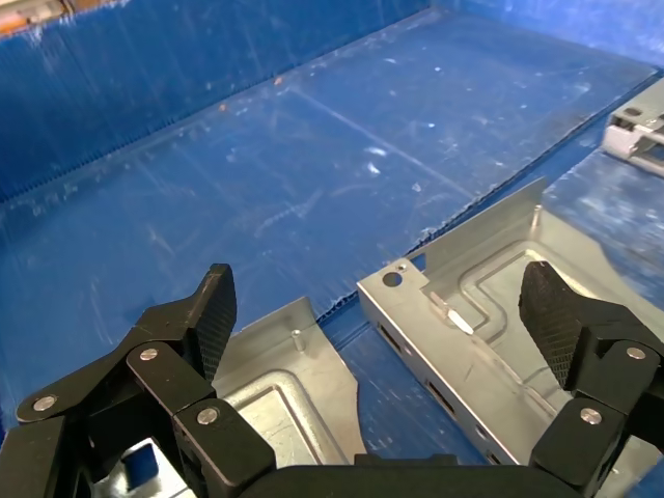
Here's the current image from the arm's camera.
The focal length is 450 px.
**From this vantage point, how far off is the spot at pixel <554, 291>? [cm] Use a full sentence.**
From where the picture was taken, the spot at pixel <554, 291> is about 13.3 cm away.

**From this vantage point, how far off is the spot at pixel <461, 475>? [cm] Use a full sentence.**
From where the picture was taken, the spot at pixel <461, 475> is about 6.6 cm away.

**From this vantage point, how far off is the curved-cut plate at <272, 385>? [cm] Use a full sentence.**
From where the picture was taken, the curved-cut plate at <272, 385> is about 19.7 cm away.

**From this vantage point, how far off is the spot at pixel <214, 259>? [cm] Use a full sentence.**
From where the picture was taken, the spot at pixel <214, 259> is about 26.7 cm away.

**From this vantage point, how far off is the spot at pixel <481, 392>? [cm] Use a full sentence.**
From where the picture was taken, the spot at pixel <481, 392> is about 15.4 cm away.

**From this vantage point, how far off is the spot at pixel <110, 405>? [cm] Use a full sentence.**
From where the picture was taken, the spot at pixel <110, 405> is about 9.8 cm away.

